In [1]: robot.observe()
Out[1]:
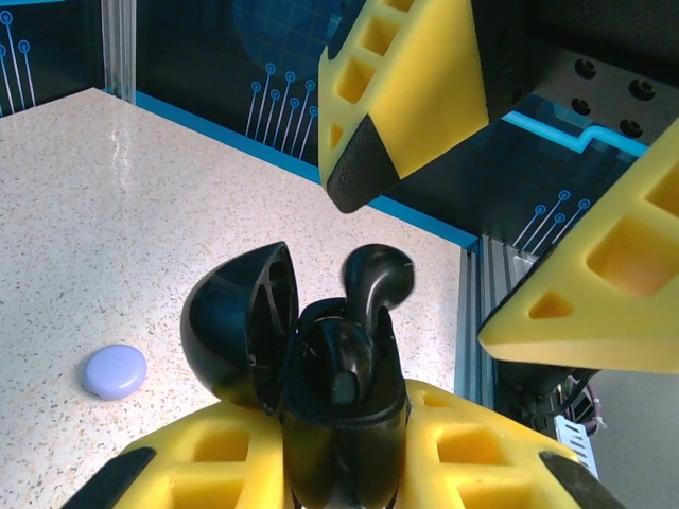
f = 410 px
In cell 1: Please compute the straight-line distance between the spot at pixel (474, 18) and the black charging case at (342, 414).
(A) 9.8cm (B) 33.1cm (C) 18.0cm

(A) 9.8cm

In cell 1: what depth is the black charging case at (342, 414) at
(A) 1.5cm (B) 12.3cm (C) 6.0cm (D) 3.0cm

(C) 6.0cm

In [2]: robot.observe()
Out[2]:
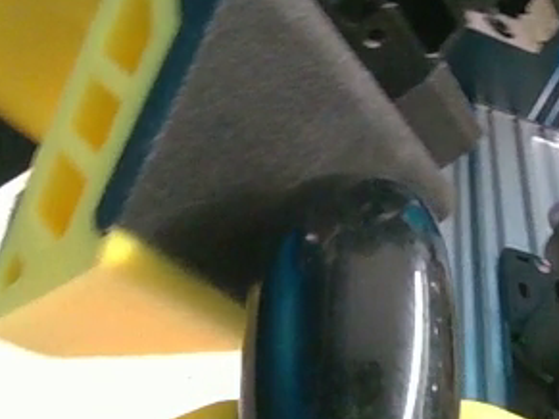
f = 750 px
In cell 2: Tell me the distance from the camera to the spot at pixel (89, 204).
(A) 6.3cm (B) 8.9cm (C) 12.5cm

(B) 8.9cm

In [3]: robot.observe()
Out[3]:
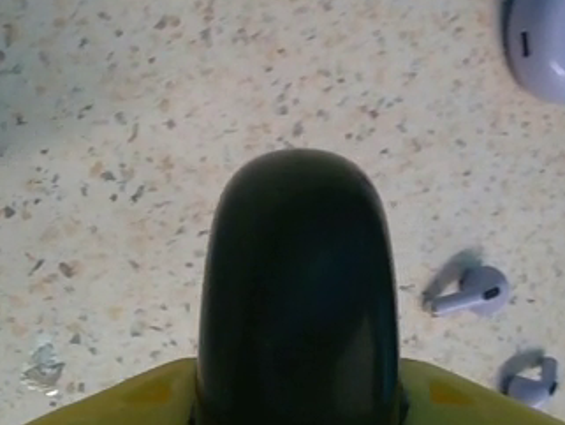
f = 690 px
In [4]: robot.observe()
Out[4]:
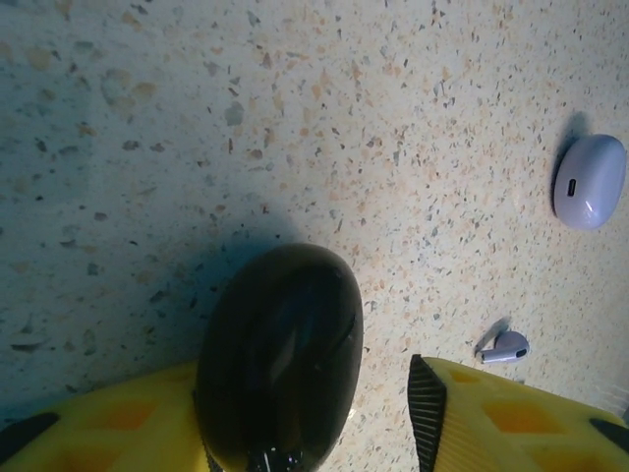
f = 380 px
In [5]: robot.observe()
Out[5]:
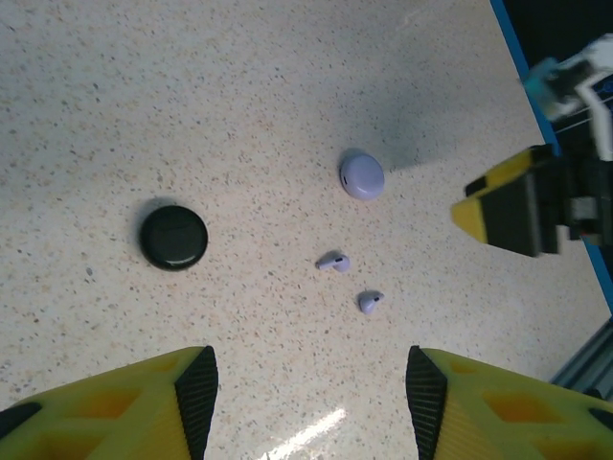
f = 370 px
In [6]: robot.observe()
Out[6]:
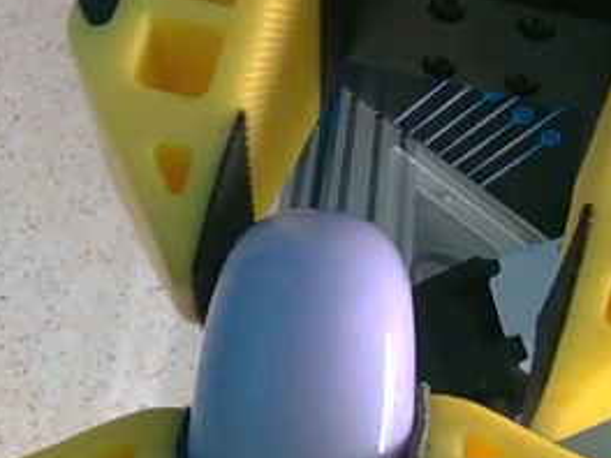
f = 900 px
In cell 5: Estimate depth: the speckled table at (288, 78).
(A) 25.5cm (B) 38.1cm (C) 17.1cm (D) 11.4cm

(B) 38.1cm

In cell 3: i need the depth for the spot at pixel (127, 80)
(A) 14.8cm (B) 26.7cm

(A) 14.8cm

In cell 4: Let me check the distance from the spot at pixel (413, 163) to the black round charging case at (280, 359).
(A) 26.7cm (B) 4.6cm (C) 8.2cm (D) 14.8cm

(C) 8.2cm

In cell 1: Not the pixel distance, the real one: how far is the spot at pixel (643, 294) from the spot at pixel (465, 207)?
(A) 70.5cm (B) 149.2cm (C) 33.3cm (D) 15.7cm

(A) 70.5cm

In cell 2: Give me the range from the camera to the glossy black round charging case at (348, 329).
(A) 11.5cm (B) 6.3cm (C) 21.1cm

(B) 6.3cm

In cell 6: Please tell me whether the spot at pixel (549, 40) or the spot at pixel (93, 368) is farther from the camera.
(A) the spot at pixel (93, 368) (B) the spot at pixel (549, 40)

(A) the spot at pixel (93, 368)

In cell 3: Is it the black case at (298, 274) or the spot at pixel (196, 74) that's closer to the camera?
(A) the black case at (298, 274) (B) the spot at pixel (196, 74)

(A) the black case at (298, 274)

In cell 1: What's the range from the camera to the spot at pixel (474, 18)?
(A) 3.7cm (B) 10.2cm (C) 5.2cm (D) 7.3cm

(B) 10.2cm

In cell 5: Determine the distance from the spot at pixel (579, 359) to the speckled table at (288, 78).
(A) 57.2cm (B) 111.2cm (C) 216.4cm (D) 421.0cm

(A) 57.2cm

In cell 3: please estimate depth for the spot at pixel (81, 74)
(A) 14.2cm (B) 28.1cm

(A) 14.2cm

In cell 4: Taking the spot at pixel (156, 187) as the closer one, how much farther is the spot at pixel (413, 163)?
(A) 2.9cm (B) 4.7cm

(B) 4.7cm

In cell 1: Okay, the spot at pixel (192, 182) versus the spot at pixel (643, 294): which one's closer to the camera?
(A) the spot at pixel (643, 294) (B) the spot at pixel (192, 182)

(A) the spot at pixel (643, 294)

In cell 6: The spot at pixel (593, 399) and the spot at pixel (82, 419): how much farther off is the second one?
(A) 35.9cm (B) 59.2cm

(A) 35.9cm

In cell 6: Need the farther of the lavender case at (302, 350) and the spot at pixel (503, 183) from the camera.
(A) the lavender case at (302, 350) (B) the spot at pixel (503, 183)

(B) the spot at pixel (503, 183)

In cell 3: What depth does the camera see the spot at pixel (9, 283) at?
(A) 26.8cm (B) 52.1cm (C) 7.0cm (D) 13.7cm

(D) 13.7cm

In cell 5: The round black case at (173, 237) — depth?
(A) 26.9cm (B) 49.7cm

(A) 26.9cm

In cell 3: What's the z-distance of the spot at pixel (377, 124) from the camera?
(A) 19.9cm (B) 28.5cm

(A) 19.9cm

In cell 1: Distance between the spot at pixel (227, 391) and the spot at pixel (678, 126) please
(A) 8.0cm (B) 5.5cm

(A) 8.0cm

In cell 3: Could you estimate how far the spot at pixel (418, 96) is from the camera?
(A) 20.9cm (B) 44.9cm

(A) 20.9cm

